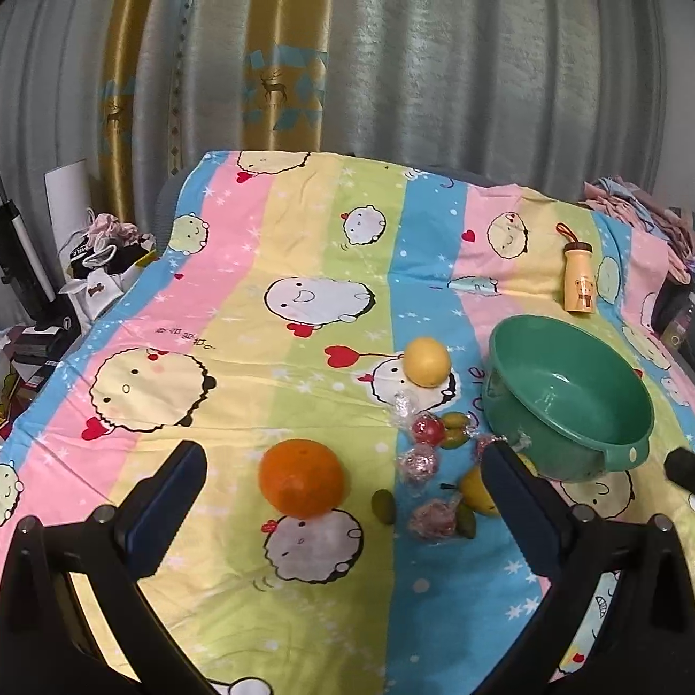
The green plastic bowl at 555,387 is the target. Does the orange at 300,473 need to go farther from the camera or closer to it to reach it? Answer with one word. farther
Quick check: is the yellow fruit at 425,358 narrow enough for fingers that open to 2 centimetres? no
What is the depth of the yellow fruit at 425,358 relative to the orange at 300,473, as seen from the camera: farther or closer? farther
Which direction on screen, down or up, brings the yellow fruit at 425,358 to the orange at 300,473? down
